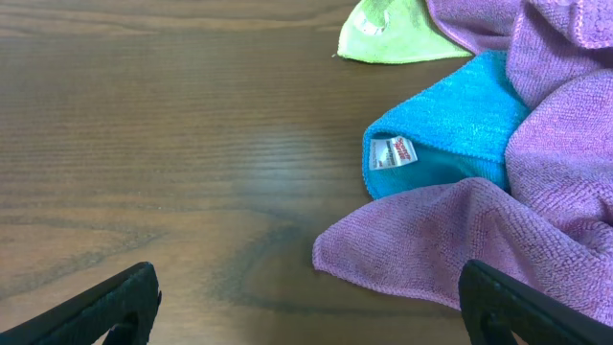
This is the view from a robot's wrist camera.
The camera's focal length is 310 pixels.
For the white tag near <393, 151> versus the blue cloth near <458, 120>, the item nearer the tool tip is the white tag.
